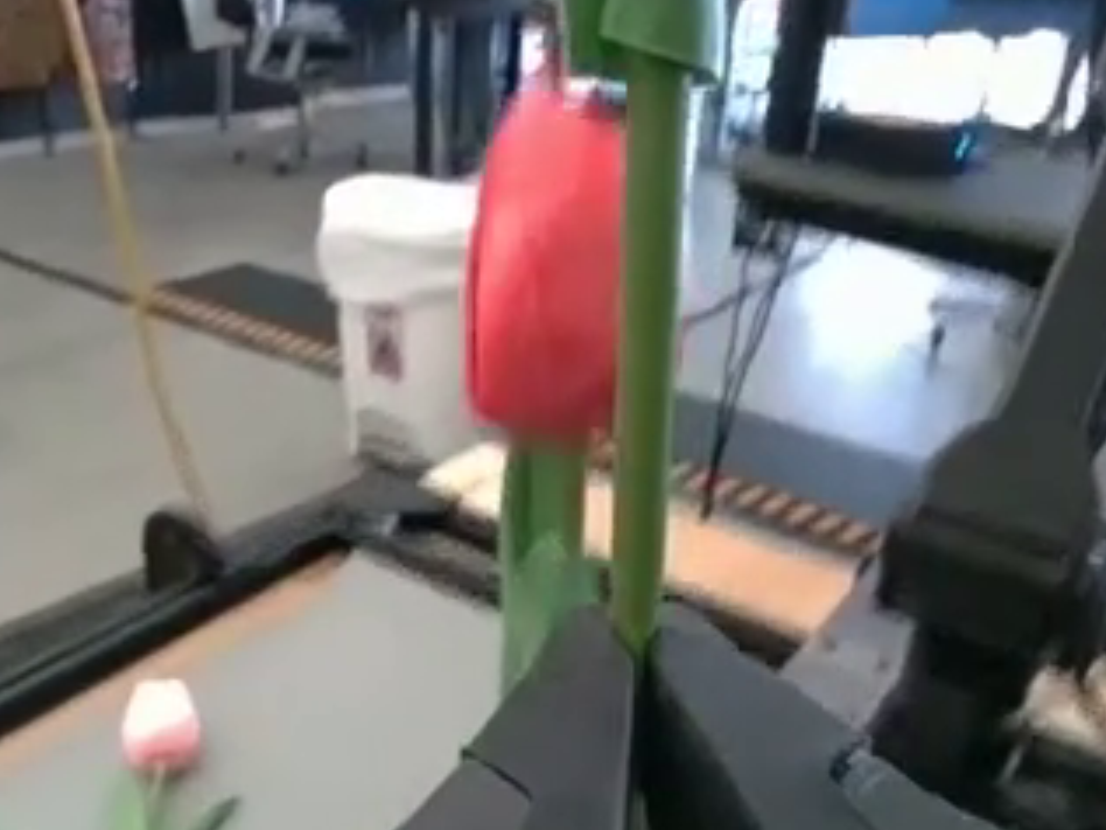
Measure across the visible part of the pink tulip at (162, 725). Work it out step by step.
Actual size ≈ 4.3 cm
Edge pixels: (162, 681), (162, 775)
Size in the image = 775 - 681 = 94 px
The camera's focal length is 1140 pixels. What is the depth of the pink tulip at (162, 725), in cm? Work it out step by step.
Depth = focal length · actual size / size in the image = 1140 · 4.3 / 94 = 52.1 cm
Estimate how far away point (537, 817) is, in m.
0.065
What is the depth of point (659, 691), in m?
0.087
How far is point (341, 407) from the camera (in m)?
2.913
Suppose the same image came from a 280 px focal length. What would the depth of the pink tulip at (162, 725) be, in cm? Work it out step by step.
Depth = focal length · actual size / size in the image = 280 · 4.3 / 94 = 12.8 cm
